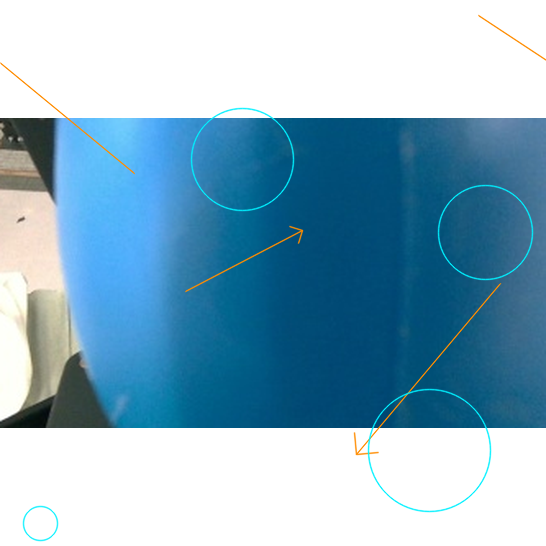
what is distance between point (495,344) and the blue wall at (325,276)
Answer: Estimated: 1 in.
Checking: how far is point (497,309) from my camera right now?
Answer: The camera is 2 in from point (497,309).
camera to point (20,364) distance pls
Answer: I'd estimate 11 in.
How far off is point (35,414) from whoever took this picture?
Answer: Roughly 3 in from the viewpoint.
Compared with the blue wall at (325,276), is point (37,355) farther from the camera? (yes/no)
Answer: Yes
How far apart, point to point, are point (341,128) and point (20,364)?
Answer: 14 in
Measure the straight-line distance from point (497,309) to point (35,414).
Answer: About 3 in.
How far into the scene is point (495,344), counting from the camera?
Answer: It's about 2 in away.
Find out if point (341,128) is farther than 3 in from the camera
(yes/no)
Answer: No
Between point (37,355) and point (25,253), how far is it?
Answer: roughly 5 in
